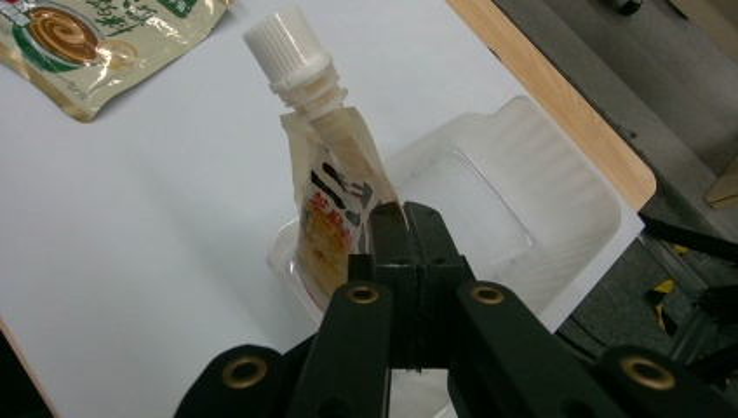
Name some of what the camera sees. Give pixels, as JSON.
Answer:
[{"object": "spouted pouch", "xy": [333, 204]}]

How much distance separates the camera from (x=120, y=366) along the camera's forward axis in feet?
0.823

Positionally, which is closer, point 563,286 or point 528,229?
point 563,286

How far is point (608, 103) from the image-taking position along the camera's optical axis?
132.6cm

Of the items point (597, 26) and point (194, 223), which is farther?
point (597, 26)

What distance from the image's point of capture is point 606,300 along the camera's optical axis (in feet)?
3.569

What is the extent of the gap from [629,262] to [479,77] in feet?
3.435

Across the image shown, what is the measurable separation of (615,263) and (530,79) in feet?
3.050

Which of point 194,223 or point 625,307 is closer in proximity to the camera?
point 194,223

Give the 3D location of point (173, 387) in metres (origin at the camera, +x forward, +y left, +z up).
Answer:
(0.254, 0.131, -0.120)

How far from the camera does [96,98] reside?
30.0 cm

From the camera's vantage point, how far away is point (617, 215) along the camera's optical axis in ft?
0.916

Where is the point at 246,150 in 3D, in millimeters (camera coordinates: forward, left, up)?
(322, 104, 50)

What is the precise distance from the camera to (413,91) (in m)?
0.385

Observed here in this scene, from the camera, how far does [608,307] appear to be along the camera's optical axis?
3.545ft

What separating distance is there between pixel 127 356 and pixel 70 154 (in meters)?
0.161

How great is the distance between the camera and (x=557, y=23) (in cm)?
141.4

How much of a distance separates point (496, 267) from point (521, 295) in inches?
1.32
